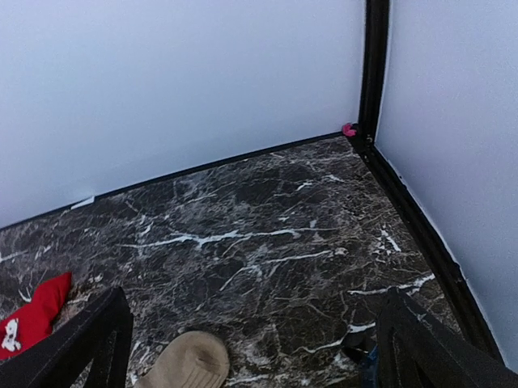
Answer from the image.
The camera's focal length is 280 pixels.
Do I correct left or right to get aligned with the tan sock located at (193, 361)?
Left
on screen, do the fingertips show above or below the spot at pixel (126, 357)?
Above
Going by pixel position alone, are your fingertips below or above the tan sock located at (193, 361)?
Above
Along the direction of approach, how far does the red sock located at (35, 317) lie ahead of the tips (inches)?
3.6 in
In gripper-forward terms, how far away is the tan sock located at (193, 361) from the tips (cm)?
6.5 cm
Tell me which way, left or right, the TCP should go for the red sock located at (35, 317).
Left
